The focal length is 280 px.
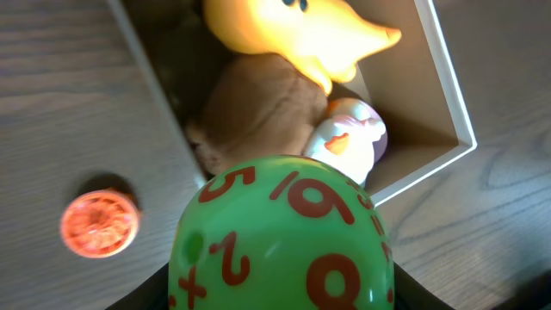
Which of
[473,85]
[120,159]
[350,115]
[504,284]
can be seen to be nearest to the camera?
[350,115]

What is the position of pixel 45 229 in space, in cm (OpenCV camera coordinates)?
(-18.6, 5.9, 22.2)

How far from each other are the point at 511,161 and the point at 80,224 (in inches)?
18.24

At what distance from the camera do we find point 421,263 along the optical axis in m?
0.319

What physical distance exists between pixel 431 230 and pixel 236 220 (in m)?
0.325

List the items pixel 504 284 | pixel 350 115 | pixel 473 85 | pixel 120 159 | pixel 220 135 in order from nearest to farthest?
pixel 220 135 < pixel 350 115 < pixel 120 159 < pixel 473 85 < pixel 504 284

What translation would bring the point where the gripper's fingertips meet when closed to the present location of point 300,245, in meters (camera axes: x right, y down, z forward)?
(0.006, -0.014, -0.035)

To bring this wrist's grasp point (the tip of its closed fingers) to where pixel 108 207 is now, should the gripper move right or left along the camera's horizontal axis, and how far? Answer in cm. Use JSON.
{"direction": "left", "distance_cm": 12.7}

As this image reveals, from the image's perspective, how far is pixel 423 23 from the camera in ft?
0.659

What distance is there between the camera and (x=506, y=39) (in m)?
0.332

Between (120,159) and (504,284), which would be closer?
(120,159)

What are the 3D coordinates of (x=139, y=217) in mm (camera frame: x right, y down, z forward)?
(-119, 53, 238)

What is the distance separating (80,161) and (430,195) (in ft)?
1.146

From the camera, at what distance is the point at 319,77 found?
20.6 cm

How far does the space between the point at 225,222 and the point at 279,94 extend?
133 millimetres

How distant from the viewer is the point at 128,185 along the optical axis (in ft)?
0.773

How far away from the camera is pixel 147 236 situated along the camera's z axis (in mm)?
242

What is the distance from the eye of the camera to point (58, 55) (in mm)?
217

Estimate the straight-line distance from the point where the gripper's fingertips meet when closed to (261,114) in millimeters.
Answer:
104

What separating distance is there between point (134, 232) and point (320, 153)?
0.522 feet

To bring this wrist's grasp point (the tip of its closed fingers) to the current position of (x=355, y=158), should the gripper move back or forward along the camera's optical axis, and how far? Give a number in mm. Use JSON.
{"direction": "forward", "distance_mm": 96}

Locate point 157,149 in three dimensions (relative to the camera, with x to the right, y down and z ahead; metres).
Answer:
(-0.103, -0.005, 0.240)

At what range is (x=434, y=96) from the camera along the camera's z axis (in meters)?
0.215

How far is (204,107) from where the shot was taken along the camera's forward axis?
187 mm

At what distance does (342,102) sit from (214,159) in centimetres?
10.3

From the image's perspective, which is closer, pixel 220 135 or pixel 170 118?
pixel 220 135

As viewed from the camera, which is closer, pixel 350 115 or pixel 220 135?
pixel 220 135
